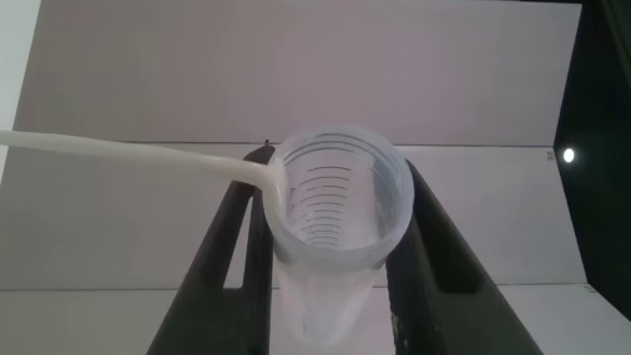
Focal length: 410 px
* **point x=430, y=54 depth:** 1.120 m
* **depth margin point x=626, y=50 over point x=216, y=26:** 1.527 m
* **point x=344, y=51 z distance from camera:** 1.088 m
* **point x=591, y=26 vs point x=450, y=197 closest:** point x=450, y=197
